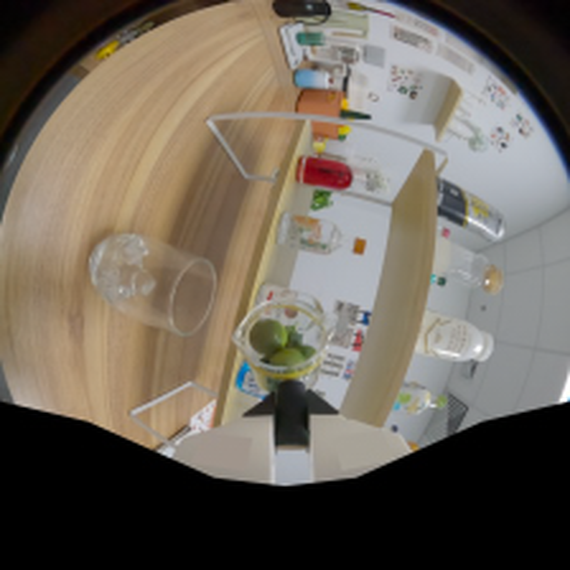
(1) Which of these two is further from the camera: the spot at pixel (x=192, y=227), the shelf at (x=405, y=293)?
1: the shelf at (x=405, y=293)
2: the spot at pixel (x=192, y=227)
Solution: 2
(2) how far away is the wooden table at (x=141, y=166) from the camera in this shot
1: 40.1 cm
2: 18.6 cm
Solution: 2
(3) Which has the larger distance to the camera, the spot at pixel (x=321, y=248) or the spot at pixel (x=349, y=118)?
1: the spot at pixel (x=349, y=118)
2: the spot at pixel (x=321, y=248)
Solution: 1
